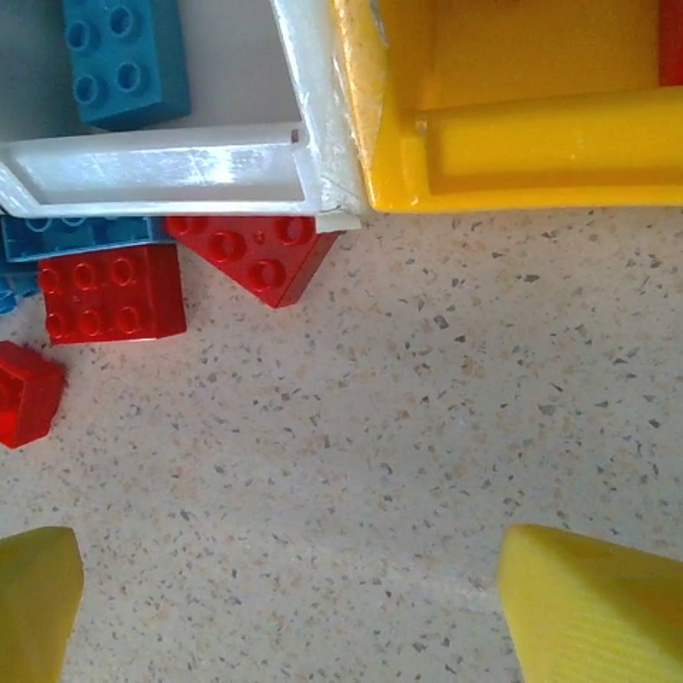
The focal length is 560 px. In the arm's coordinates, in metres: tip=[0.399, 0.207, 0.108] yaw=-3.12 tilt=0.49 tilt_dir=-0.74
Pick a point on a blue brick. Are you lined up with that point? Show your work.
Blue brick: pixel (130, 78)
Going straight down, the gripper lands at: (392, 416)
Offset right in the image ≈ -0.078 m
Offset up in the image ≈ 0.107 m
Image right, in the arm's axes = (cos(yaw), sin(yaw)) = (cos(-3.12), sin(-3.12)) = (-1.000, -0.022)
Image up, in the arm's axes = (-sin(yaw), cos(yaw)) = (0.022, -1.000)
Move = offset right × image right + offset up × image up = -0.078 × (-1.000, -0.022) + 0.107 × (0.022, -1.000) = (0.080, -0.105) m
Goal = tip + move = (0.399, 0.207) + (0.080, -0.105) = (0.479, 0.102) m
Length of the move = √(0.080² + (-0.105)²) = 0.132 m
Lined up (within 0.02 m)? 0.132 ≥ 0.02, so no
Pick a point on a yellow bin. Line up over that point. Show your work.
Yellow bin: pixel (440, 121)
Going straight down, the gripper lands at: (392, 416)
Offset right in the image ≈ 0.018 m
Offset up in the image ≈ 0.079 m
Image right, in the arm's axes = (cos(yaw), sin(yaw)) = (cos(-3.12), sin(-3.12)) = (-1.000, -0.022)
Image up, in the arm's axes = (-sin(yaw), cos(yaw)) = (0.022, -1.000)
Move = offset right × image right + offset up × image up = 0.018 × (-1.000, -0.022) + 0.079 × (0.022, -1.000) = (-0.016, -0.079) m
Goal = tip + move = (0.399, 0.207) + (-0.016, -0.079) = (0.383, 0.128) m
Length of the move = √((-0.016)² + (-0.079)²) = 0.081 m
Lined up to begin with (within 0.02 m)? 0.081 ≥ 0.02, so no
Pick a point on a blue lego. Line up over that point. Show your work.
Blue lego: pixel (32, 238)
Going straight down, the gripper lands at: (392, 416)
Offset right in the image ≈ -0.125 m
Offset up in the image ≈ 0.060 m
Image right, in the arm's axes = (cos(yaw), sin(yaw)) = (cos(-3.12), sin(-3.12)) = (-1.000, -0.022)
Image up, in the arm's axes = (-sin(yaw), cos(yaw)) = (0.022, -1.000)
Move = offset right × image right + offset up × image up = -0.125 × (-1.000, -0.022) + 0.060 × (0.022, -1.000) = (0.126, -0.057) m
Goal = tip + move = (0.399, 0.207) + (0.126, -0.057) = (0.525, 0.150) m
Length of the move = √(0.126² + (-0.057)²) = 0.138 m
Lined up to begin with (within 0.02 m)? 0.138 ≥ 0.02, so no
